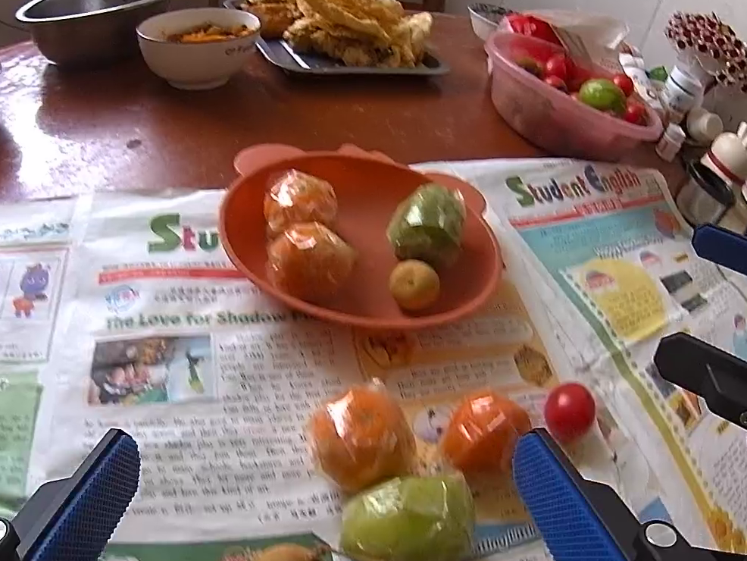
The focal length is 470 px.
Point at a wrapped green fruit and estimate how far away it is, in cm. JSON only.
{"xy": [427, 225], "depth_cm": 23.5}
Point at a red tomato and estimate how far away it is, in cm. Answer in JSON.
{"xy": [569, 407], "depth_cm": 20.2}
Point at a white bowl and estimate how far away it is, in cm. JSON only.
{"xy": [200, 45], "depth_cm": 32.8}
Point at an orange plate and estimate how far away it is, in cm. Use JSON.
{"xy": [370, 189], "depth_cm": 29.4}
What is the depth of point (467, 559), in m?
0.172
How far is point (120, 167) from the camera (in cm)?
30.0
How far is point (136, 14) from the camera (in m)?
0.362
